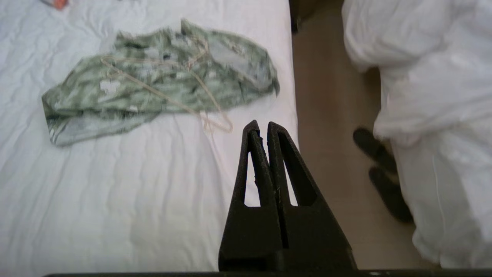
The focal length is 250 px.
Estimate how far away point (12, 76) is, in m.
0.687
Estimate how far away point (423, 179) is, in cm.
76.3
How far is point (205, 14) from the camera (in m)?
0.812
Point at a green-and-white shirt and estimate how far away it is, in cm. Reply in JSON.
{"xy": [154, 84], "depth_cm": 64.4}
